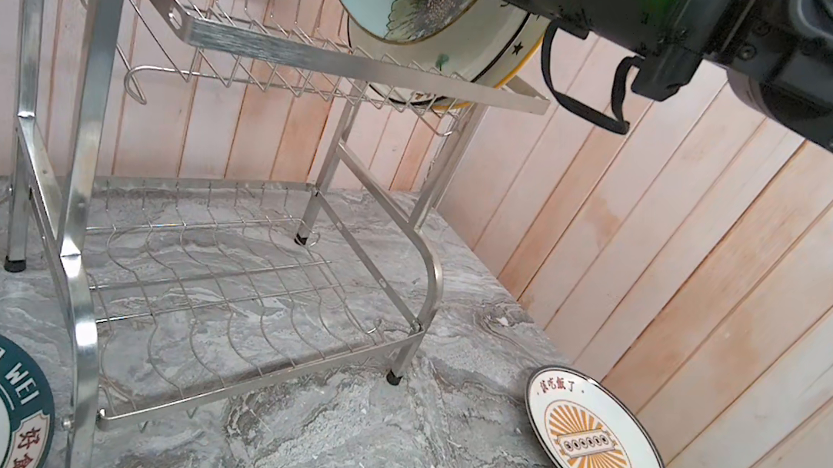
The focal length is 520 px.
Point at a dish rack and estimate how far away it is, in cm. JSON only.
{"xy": [201, 269], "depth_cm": 56.7}
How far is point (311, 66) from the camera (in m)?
0.26
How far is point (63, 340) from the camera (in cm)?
43.6
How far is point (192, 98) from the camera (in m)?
0.63
